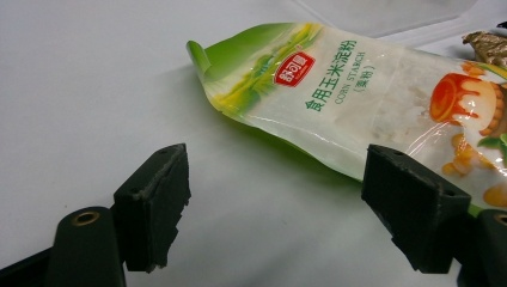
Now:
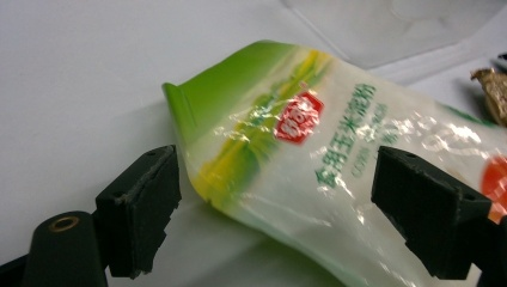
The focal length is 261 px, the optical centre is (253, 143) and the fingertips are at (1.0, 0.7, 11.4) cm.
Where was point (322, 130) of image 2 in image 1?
[312, 77]
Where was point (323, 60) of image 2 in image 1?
[316, 29]
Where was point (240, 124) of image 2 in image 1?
[247, 74]
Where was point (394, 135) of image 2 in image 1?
[370, 72]
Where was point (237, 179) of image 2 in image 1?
[243, 106]
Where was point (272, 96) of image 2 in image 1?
[272, 55]
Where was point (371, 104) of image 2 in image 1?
[352, 53]
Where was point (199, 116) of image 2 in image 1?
[215, 71]
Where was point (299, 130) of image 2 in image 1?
[293, 77]
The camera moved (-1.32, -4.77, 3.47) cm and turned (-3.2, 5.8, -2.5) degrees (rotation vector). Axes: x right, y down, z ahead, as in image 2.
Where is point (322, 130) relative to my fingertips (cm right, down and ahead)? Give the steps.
Match in image 1: (312, 77)
Lens distortion: small
Without the rotation = (312, 77) rotated by (3.2, -5.8, 2.5) degrees = (289, 65)
Parallax in y = 65 - 130 = -65 px
Pixels from centre = 65 - 143 = -78 px
Depth = (focal length * move down - pixels from centre * move ahead) / parallax = (261 * (-4.77) - (-78) * 3.47) / (-65) = (-1244.97 - (-270.66)) / (-65) = -974.31 / (-65) = 15.0 cm
Right of the camera = (x - centre x) * depth / focal length = (322 - 253) * 15.0 / 261 = 4.0 cm
Down from the camera = (y - centre y) * depth / focal length = (130 - 143) * 15.0 / 261 = -0.7 cm
Offset = (right, down, depth) - fingertips = (4.0, -0.7, 15.0) - (1.0, 0.7, 11.4) = (3.0, -1.4, 3.6) cm
Is that point where the fingertips would close? no
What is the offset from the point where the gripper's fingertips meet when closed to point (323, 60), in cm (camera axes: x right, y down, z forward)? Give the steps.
Match in image 1: (316, 29)
Lens distortion: small
Without the rotation = (316, 29) rotated by (3.2, -5.8, 2.5) degrees = (295, 16)
Parallax in y = 16 - 60 = -44 px
Pixels from centre = 16 - 143 = -127 px
Depth = (focal length * move down - pixels from centre * move ahead) / parallax = (261 * (-4.77) - (-127) * 3.47) / (-44) = (-1244.97 - (-440.69)) / (-44) = -804.28 / (-44) = 18.3 cm
Right of the camera = (x - centre x) * depth / focal length = (323 - 253) * 18.3 / 261 = 4.9 cm
Down from the camera = (y - centre y) * depth / focal length = (60 - 143) * 18.3 / 261 = -5.8 cm
Offset = (right, down, depth) - fingertips = (4.9, -5.8, 18.3) - (1.0, 0.7, 11.4) = (3.9, -6.5, 6.9) cm
Is that point where the fingertips would close? no
